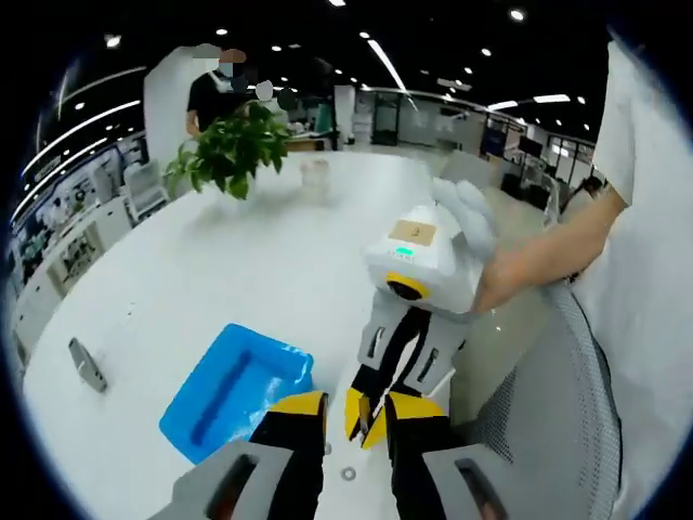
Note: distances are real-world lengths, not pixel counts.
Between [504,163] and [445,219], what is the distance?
484.2 cm

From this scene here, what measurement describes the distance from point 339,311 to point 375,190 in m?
0.594

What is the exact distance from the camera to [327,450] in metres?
0.189

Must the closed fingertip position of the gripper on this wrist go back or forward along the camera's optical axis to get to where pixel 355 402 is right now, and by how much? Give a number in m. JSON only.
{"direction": "forward", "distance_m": 0.048}

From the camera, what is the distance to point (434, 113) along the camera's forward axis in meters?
4.207

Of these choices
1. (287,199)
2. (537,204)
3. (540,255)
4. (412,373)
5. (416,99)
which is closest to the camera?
(412,373)

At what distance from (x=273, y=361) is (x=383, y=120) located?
19.659 ft

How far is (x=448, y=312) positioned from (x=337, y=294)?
246mm

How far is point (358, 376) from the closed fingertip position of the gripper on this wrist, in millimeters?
59

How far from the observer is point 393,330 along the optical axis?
0.173 metres

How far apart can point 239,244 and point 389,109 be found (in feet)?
18.899

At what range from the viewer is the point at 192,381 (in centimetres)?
17.9

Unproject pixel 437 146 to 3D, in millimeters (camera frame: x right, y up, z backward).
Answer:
(1953, 3369, -4741)

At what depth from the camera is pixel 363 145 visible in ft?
16.324

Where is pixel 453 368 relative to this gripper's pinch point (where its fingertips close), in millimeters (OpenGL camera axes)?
(62, -3, -28)

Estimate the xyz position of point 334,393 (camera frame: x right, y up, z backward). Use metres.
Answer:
(-0.030, -0.130, -0.242)

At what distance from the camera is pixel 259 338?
23.6 centimetres

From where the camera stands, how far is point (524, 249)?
18.6 centimetres

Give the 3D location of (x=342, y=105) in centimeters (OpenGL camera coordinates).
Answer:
(-40.8, 424.6, -429.4)

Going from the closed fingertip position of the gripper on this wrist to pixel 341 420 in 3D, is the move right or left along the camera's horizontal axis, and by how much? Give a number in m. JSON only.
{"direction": "left", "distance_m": 0.023}

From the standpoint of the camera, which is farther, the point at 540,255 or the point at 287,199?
the point at 287,199

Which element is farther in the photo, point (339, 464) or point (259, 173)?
point (259, 173)

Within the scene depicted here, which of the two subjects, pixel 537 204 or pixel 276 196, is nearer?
pixel 276 196

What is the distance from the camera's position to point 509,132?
11.614ft

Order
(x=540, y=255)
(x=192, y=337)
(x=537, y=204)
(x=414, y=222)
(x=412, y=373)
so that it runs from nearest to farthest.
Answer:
(x=414, y=222) → (x=412, y=373) → (x=540, y=255) → (x=192, y=337) → (x=537, y=204)

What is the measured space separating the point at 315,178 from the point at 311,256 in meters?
0.267

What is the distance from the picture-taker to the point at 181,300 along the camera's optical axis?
33.0 centimetres
